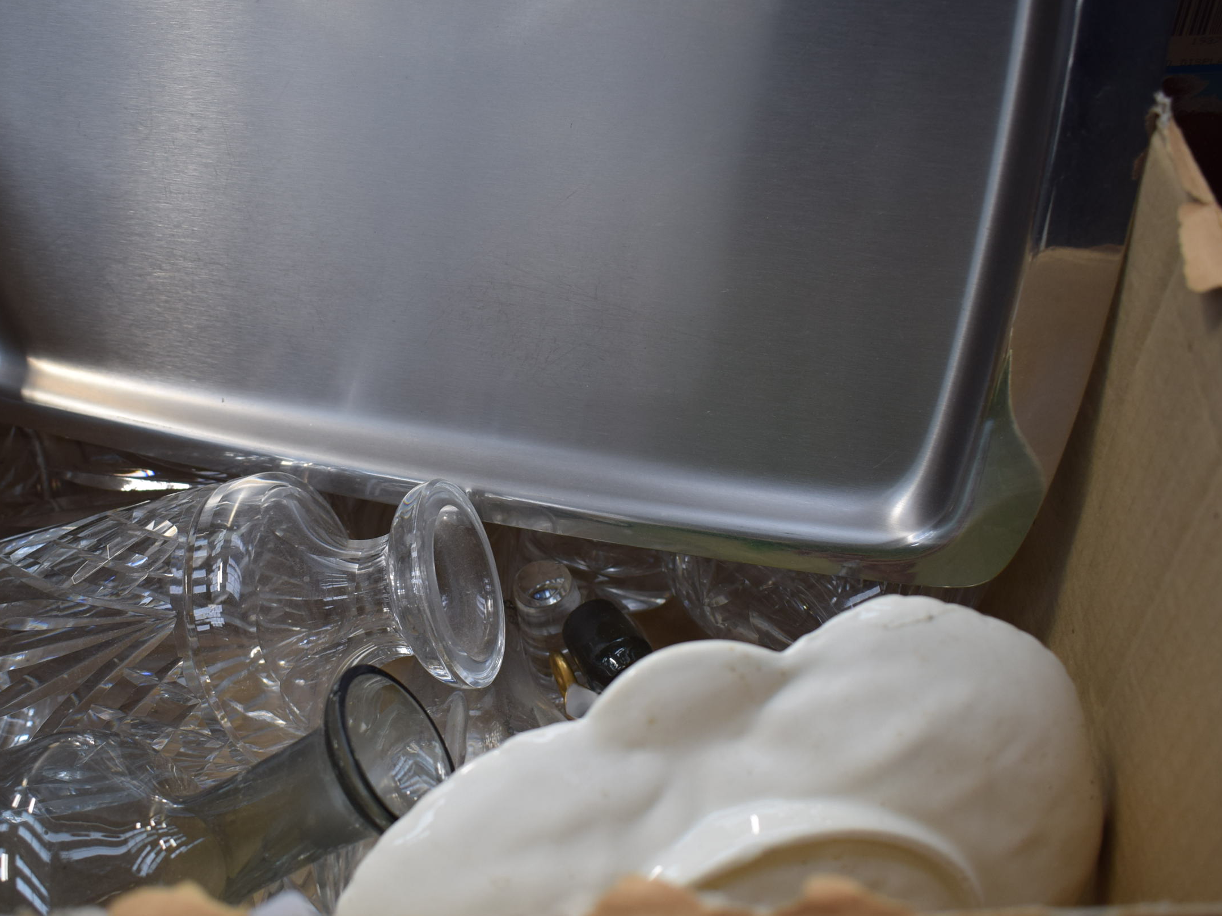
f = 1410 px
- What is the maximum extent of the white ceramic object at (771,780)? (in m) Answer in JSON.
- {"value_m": 0.230}
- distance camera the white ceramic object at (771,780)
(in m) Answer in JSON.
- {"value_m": 0.444}
